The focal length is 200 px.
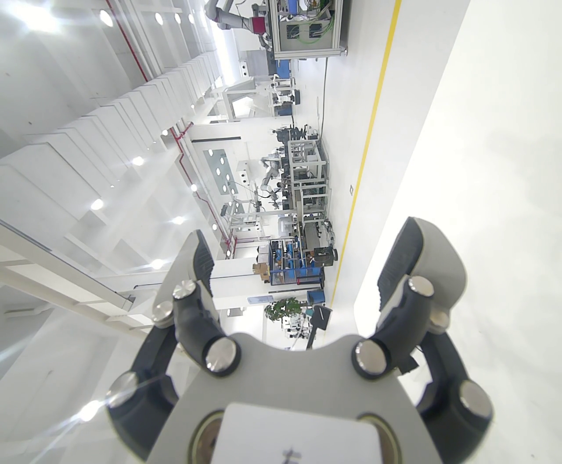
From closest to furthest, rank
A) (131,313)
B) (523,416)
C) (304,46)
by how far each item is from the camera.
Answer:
1. (523,416)
2. (304,46)
3. (131,313)

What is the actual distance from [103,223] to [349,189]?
4.886 m

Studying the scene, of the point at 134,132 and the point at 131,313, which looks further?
the point at 131,313

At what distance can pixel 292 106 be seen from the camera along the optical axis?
22.340 feet

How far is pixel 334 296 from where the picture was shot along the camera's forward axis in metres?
4.625

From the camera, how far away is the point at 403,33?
4.518ft

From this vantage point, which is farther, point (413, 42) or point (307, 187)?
point (307, 187)

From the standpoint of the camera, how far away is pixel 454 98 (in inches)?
10.21

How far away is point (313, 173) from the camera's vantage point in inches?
169.55

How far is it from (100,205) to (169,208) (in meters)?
2.097

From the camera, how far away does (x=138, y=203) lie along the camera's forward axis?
456.1cm

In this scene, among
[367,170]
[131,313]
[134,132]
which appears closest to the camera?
[367,170]

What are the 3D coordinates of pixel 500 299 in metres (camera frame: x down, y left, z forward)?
(0.093, -0.228, 0.220)

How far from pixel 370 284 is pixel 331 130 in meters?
3.489

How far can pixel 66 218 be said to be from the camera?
121.42 inches

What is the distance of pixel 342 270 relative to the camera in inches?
145.96

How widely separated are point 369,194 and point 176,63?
683.2 centimetres

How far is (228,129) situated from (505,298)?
25.216 ft

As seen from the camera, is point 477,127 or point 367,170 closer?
point 477,127

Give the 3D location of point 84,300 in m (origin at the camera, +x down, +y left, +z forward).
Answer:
(1.693, 4.344, 3.967)

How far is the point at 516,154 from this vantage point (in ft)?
0.636

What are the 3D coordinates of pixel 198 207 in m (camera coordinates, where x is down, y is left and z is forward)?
(-0.363, 3.595, 7.017)

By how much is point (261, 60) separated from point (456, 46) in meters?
7.459
